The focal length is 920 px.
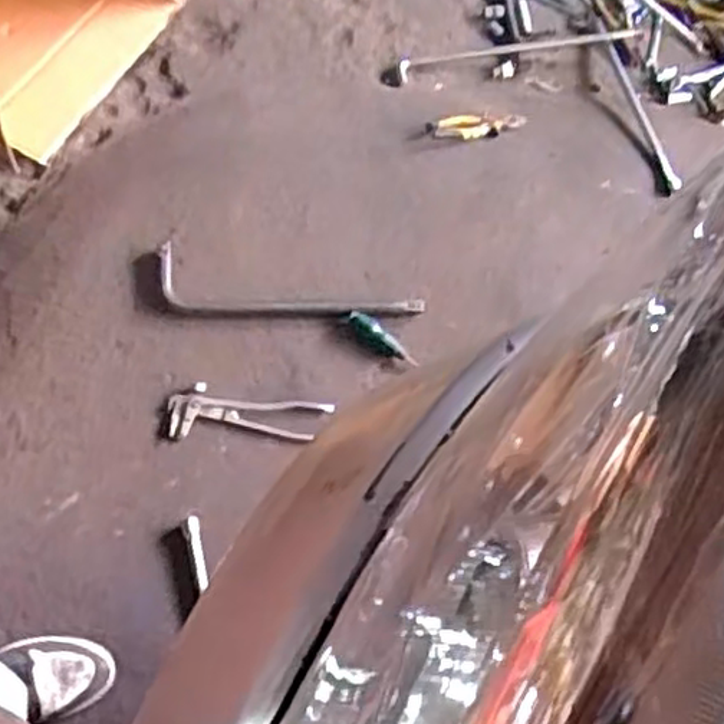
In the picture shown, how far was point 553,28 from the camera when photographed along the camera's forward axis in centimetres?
185.2

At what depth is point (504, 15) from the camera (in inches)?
75.37

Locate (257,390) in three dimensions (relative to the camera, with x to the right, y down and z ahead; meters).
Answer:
(-0.162, 0.044, 1.436)

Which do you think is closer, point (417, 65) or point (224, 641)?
point (224, 641)

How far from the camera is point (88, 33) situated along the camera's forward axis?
5.658 ft

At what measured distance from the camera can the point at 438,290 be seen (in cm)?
154.3

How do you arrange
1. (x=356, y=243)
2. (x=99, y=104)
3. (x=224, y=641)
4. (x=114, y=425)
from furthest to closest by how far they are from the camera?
(x=99, y=104)
(x=356, y=243)
(x=114, y=425)
(x=224, y=641)

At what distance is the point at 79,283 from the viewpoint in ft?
4.91

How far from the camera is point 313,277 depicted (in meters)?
1.52

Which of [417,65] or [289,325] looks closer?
[289,325]

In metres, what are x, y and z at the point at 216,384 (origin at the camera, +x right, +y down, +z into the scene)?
(-0.226, 0.035, 1.433)

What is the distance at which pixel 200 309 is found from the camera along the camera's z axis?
4.852 ft

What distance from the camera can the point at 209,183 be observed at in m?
1.57

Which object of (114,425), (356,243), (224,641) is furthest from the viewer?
(356,243)

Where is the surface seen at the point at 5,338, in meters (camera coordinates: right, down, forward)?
(-0.544, -0.035, 1.417)

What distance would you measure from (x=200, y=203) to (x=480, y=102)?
2.310ft

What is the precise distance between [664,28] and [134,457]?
1420 mm

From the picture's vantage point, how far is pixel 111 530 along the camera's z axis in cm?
131.7

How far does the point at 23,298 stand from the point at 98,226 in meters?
0.18

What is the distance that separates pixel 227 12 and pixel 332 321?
0.68 m

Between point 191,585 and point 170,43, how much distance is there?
44.51 inches

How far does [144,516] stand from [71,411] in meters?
0.20

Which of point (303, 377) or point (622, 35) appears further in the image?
point (622, 35)
